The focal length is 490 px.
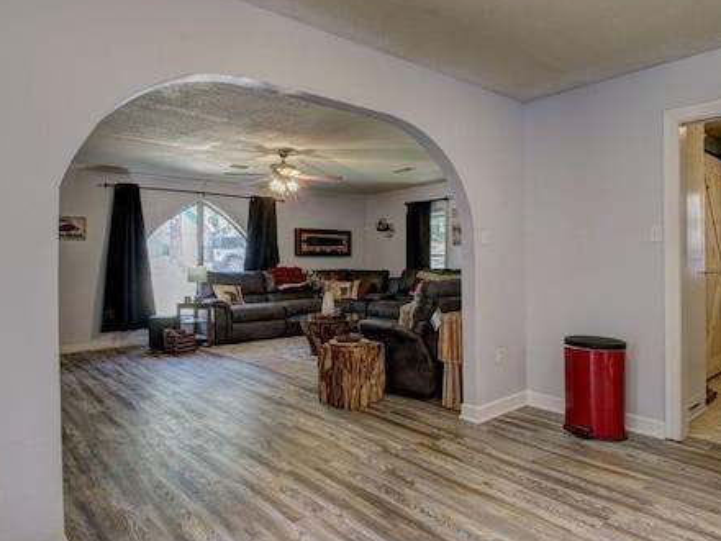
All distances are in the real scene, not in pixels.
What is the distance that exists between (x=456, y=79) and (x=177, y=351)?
503 centimetres

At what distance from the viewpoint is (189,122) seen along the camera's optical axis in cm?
467

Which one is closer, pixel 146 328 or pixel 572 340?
pixel 572 340

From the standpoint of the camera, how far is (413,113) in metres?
3.25

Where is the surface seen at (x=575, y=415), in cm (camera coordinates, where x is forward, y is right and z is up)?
(328, 149, -100)

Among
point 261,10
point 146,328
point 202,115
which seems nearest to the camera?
point 261,10

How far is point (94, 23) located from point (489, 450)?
304 centimetres

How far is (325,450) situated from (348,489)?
57 cm

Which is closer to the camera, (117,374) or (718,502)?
(718,502)

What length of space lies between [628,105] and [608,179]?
1.73 feet

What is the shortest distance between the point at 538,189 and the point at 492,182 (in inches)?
18.3

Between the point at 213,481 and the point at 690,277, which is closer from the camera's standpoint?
the point at 213,481

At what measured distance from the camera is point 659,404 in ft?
10.5

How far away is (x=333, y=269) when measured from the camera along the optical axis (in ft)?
32.0

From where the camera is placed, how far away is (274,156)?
6144 millimetres

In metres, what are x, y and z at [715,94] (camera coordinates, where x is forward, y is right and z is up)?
(2.90, 2.24, 1.11)

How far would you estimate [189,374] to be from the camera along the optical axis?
215 inches

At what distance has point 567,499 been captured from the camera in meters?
2.42

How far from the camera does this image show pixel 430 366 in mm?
4133

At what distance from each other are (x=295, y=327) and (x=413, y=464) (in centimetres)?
516

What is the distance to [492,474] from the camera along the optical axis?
274 cm

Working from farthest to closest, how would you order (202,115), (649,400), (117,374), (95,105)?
1. (117,374)
2. (202,115)
3. (649,400)
4. (95,105)

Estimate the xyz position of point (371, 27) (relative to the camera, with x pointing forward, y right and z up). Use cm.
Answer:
(274, 7, 136)
